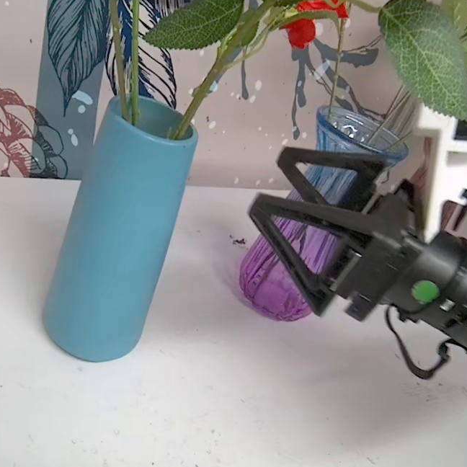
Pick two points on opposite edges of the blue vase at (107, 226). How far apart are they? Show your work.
True size ≈ 8.4 cm
Endpoints: (70, 215), (168, 245)
Size in the image = √((168 − 70)² + (245 − 215)²) = 102 px
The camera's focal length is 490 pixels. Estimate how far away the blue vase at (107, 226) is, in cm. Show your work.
Depth = focal length × true size ÷ size in the image = 490 × 8.4 ÷ 102 = 40.4 cm
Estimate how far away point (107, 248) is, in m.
0.39
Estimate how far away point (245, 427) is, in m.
0.47
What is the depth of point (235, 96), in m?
0.75
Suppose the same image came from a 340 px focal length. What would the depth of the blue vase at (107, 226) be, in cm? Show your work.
Depth = focal length × true size ÷ size in the image = 340 × 8.4 ÷ 102 = 28.0 cm
